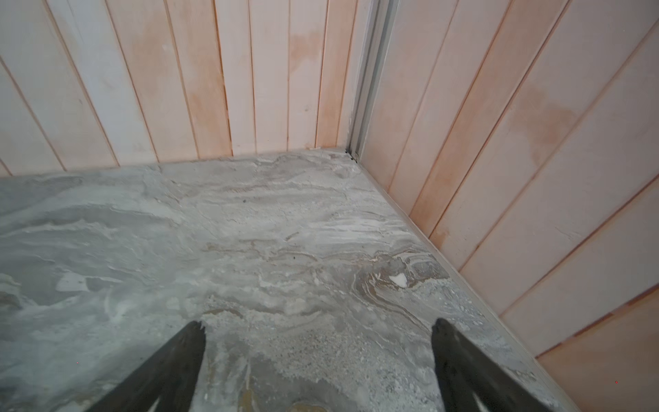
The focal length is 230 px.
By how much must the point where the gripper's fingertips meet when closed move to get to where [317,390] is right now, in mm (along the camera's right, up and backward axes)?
(5, -98, -100)

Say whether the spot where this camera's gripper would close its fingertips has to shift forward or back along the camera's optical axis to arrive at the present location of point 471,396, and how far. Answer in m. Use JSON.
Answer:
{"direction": "back", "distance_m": 0.017}

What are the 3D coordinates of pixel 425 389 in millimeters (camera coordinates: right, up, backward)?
(99, -154, -202)

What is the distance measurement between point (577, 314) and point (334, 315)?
255mm

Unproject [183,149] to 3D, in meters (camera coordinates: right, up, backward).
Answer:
(-0.253, 0.097, -0.451)

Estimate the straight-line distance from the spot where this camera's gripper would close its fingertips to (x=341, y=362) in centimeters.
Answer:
14.8

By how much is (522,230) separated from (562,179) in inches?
2.63

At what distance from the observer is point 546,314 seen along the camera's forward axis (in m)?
0.27

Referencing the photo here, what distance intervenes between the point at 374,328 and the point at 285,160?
0.32m

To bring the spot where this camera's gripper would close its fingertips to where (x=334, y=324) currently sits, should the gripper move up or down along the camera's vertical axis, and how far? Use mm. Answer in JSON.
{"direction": "down", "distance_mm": 67}

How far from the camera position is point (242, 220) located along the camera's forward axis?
0.33m

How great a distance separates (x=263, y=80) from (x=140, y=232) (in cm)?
31.2

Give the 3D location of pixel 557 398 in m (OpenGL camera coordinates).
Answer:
(0.222, -0.167, -0.209)

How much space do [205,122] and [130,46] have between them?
0.14 metres

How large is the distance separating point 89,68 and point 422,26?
0.51 m

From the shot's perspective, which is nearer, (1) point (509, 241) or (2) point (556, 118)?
(2) point (556, 118)

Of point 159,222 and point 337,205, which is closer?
point 159,222

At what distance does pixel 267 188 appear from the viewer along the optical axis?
38.8 cm

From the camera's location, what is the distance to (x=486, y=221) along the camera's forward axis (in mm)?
315

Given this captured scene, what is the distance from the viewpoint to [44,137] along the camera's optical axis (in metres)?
0.37

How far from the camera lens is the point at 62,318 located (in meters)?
0.21

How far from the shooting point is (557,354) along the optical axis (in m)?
0.26

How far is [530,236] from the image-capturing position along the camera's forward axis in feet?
0.89

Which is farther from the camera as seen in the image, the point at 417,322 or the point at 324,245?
the point at 324,245

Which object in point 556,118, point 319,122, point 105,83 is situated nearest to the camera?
point 556,118

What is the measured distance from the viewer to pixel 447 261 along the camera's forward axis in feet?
1.24

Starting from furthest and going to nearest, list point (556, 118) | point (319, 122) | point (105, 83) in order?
point (319, 122), point (105, 83), point (556, 118)
